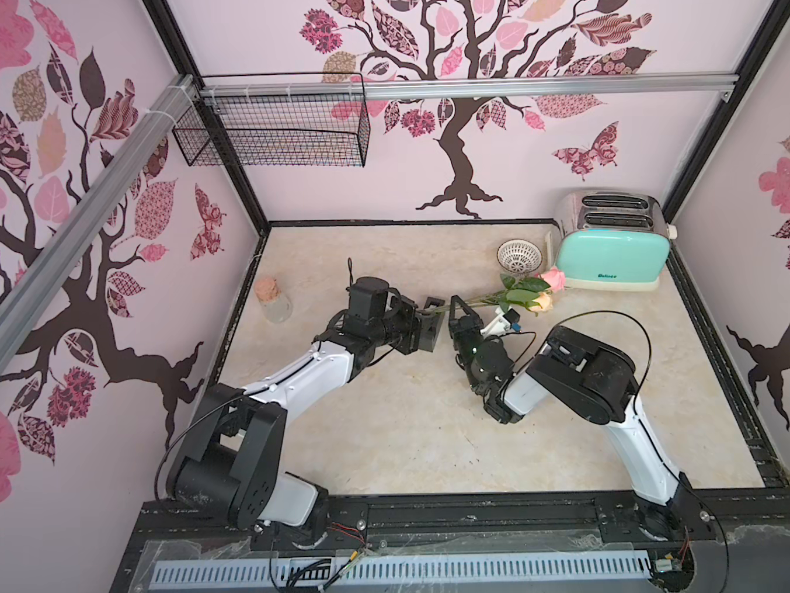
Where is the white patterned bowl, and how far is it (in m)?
(518, 255), 1.128 m
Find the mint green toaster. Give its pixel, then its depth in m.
(600, 251), 1.016 m
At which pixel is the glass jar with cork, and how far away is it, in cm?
(277, 306), 98.4 cm
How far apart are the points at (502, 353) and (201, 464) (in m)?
0.47
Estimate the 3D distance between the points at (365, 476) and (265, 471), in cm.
40.9
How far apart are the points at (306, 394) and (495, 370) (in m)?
0.33
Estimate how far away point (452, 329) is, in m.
0.83
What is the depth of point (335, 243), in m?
1.20
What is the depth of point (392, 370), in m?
0.95
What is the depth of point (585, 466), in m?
0.82
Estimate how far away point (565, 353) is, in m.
0.64
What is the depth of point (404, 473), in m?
0.81
